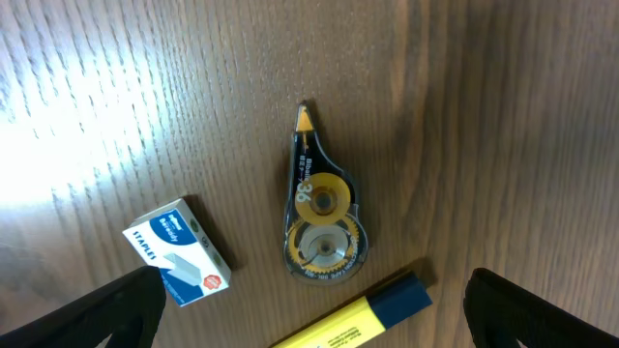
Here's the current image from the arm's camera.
**How far does the yellow highlighter at (362, 320) sit to either side of the jaws in m? Count right as positive.**
0.030

**Along the gripper's forward direction, how far do the fingertips have left to the yellow highlighter at (362, 320) in m?**
0.058

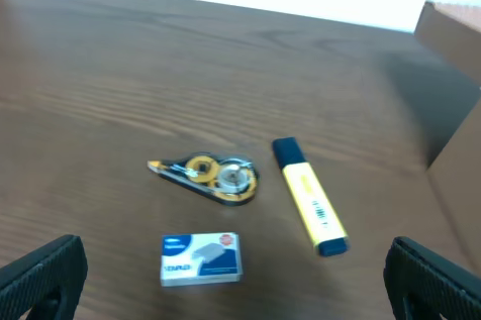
**How far does the yellow highlighter at (325, 229) sit to either side of the jaws in m? Use signs: + is right.**
0.070

**Along the gripper's forward direction, how far do the fingertips have left to the yellow highlighter at (325, 229) in m?**
0.122

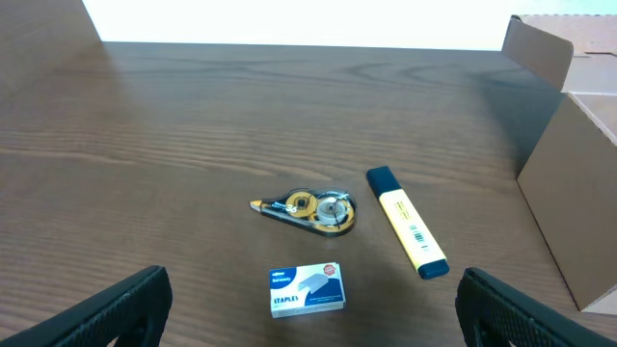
**How far does the yellow highlighter at (427, 256) sit to either side of the jaws in m? Use signs: + is right.**
0.090

**Along the gripper's forward direction, how far do the fingertips have left to the yellow highlighter at (427, 256) in m?**
0.117

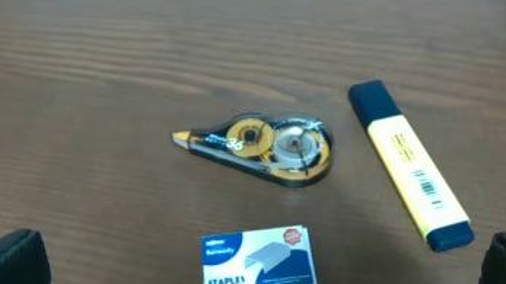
**How far does the yellow highlighter at (429, 200) sit to either side of the jaws in m? Positive means right.**
0.088

**Along the gripper's forward direction, how far do the fingertips have left to the yellow highlighter at (429, 200) in m?**
0.126

